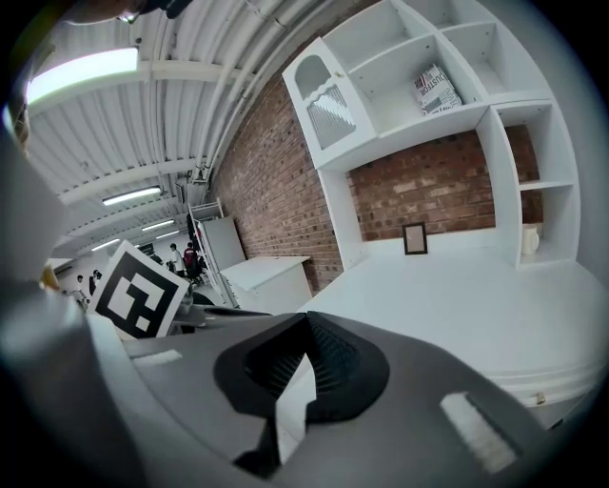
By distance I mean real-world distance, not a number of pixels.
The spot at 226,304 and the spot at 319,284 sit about 1.96m from each other.
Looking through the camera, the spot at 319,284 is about 1.31m away.
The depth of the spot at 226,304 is 2.26m.
